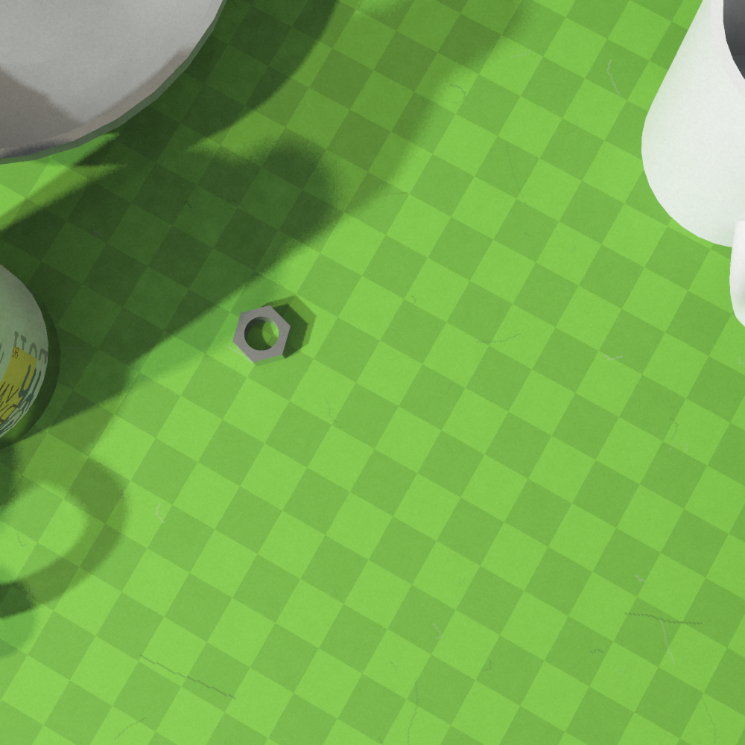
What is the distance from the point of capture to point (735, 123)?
345mm

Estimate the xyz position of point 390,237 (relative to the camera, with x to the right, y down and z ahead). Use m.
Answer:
(0.006, -0.043, 0.434)

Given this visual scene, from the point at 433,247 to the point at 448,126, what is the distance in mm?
40

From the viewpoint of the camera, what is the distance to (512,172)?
436 millimetres

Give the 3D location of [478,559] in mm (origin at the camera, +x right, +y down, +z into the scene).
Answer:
(32, 57, 417)

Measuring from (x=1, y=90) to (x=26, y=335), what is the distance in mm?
95

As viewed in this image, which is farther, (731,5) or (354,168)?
(354,168)

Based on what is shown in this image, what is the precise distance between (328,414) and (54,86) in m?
0.14

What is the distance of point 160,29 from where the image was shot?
0.43 m

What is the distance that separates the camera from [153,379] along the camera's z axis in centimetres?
42.9

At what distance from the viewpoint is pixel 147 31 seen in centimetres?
43.8

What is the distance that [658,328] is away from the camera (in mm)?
427

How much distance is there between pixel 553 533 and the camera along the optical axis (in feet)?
1.37

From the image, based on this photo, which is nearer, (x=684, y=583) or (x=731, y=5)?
(x=731, y=5)

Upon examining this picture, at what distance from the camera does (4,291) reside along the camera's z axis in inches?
14.84

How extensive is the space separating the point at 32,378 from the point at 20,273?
0.155ft
